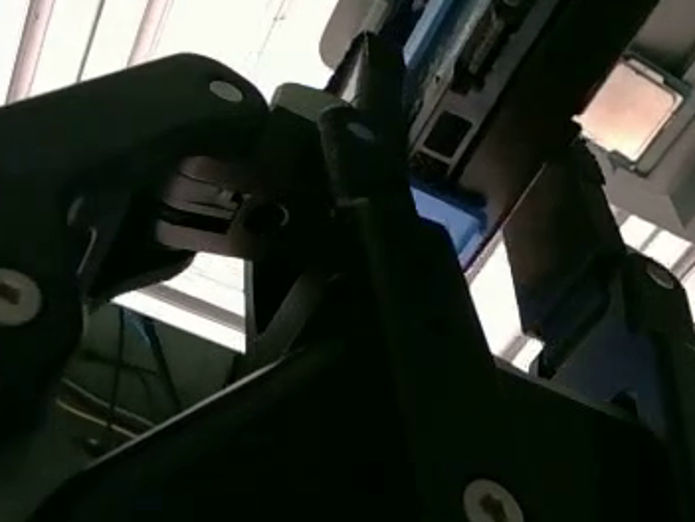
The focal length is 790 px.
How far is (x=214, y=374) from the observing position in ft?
5.15

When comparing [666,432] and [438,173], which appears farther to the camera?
[438,173]

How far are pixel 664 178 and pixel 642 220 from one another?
3.0 cm

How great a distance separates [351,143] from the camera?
0.11m

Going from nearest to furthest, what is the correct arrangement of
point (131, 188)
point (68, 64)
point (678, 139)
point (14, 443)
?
point (14, 443)
point (131, 188)
point (678, 139)
point (68, 64)

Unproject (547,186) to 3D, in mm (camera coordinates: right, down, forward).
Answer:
(36, -13, 140)

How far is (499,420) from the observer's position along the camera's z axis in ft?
0.25

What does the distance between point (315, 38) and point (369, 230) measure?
21.3 centimetres

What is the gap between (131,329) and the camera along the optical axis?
1528mm

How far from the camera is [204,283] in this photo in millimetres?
368

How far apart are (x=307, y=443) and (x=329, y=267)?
27mm

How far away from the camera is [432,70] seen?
142 millimetres

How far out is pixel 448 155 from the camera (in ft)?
0.44

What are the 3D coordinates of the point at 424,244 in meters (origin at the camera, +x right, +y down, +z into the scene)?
(0.009, -0.002, 0.092)

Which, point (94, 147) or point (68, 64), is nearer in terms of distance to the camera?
point (94, 147)

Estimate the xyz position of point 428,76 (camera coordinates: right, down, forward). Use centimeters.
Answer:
(1.5, -3.4, 14.1)

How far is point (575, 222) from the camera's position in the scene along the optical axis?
12.7 cm

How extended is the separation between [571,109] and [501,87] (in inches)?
0.48

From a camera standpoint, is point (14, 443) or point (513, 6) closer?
point (14, 443)

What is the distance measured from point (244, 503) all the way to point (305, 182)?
0.172 ft

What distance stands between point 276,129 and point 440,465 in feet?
0.18

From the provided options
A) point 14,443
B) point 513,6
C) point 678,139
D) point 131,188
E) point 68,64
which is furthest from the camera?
point 68,64

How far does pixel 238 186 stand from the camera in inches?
4.11
